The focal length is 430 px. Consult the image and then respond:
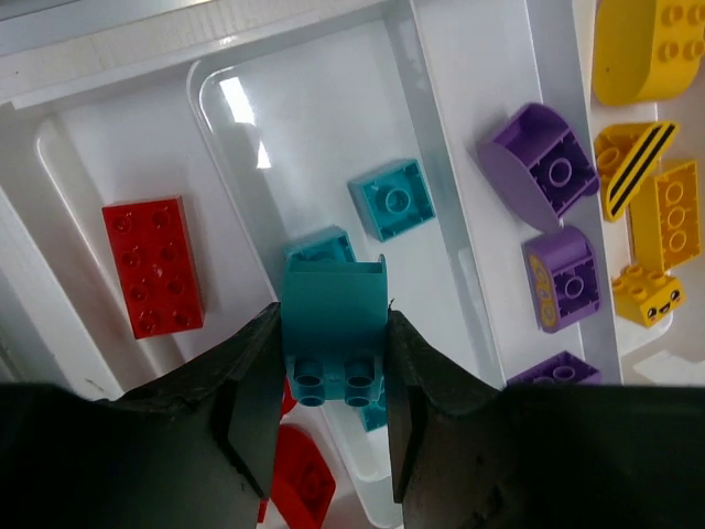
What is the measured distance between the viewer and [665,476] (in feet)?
0.097

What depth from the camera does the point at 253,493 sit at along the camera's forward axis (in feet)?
0.328

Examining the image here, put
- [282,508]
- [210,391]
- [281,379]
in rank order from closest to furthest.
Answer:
[210,391], [281,379], [282,508]

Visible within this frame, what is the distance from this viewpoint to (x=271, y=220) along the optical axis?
8.71 inches

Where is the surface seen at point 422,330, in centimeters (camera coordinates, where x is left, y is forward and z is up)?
(-4.2, 26.1, -3.7)

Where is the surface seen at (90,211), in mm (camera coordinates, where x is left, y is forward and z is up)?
(122, 201, 27)

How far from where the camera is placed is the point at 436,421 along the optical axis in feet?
0.198

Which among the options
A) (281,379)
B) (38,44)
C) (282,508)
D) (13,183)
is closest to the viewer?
(281,379)

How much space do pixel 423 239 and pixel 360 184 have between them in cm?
5.3

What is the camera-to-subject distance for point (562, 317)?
0.258m

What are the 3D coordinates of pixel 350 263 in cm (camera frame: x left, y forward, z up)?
(0.1, 14.0, 0.1)

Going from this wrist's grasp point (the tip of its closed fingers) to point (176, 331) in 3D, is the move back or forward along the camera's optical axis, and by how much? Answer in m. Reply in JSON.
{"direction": "forward", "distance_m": 0.057}

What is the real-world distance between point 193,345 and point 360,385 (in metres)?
0.127

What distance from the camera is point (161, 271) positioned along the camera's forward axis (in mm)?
197

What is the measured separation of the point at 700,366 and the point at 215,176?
1.119 feet

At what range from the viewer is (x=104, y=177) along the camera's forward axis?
0.651 ft

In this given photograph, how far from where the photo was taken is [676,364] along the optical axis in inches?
12.09

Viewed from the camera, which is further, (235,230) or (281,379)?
(235,230)

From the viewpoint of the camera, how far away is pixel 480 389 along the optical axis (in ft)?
0.257

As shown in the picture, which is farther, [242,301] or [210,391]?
[242,301]

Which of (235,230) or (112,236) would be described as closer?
(112,236)

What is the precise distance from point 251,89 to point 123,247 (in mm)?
93

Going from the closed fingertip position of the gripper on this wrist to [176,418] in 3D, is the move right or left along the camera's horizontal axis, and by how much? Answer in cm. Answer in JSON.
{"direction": "left", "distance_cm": 1.7}

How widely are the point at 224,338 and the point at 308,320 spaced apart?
119 mm

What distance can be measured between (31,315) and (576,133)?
0.279 meters

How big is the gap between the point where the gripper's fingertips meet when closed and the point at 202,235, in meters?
0.101

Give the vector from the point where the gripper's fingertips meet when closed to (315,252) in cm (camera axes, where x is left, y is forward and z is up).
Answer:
(1.2, 5.8, 2.4)
